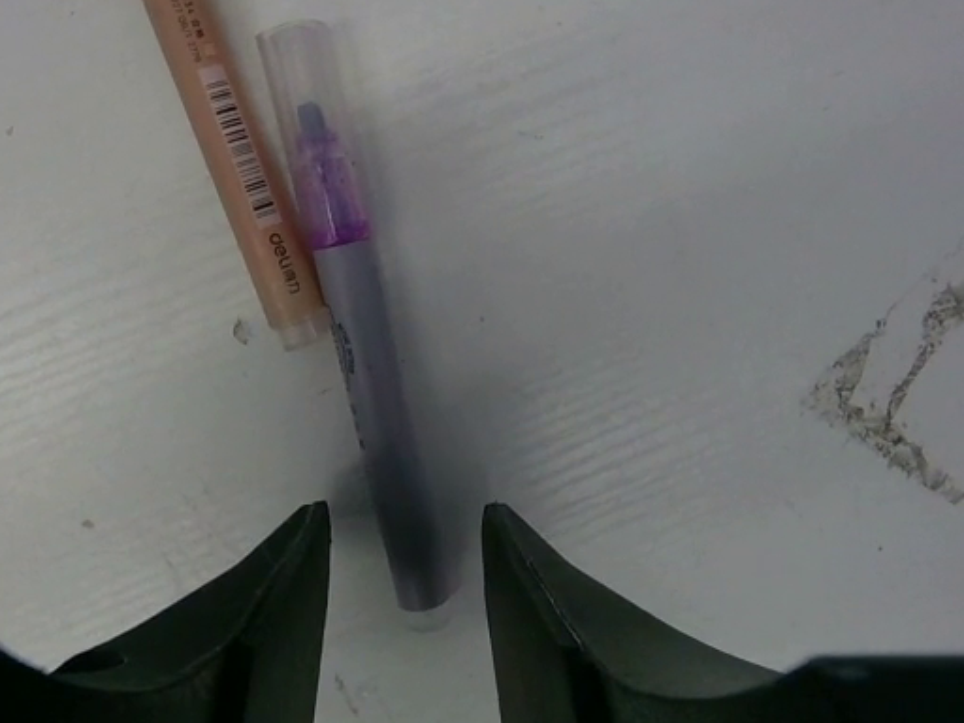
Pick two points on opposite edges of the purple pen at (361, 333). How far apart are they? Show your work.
Real size ≈ 11.8 cm
Endpoints: (293, 23), (422, 610)
Size in the image = sqrt((422 - 293)^2 + (610 - 23)^2) = 601 px
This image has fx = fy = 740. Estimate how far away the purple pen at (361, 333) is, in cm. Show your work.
Distance from the camera = focal length * real size / size in the image = 740 * 11.8 / 601 = 14.5 cm
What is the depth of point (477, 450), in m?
0.15
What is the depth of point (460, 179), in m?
0.14
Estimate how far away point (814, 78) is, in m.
0.14
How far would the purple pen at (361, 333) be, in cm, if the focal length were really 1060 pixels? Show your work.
Distance from the camera = focal length * real size / size in the image = 1060 * 11.8 / 601 = 20.8 cm
